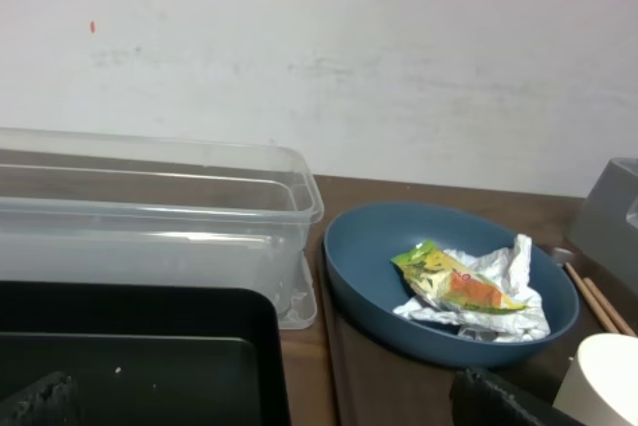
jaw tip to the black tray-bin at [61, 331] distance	26.8 centimeters
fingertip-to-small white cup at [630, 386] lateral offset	20.3 centimeters to the right
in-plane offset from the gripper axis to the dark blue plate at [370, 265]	10.1 centimeters to the right, 13.3 centimeters down
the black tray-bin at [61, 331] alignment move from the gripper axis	14.7 centimeters to the left, 12.7 centimeters down
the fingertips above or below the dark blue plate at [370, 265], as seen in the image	below
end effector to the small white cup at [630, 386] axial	10.8 centimeters
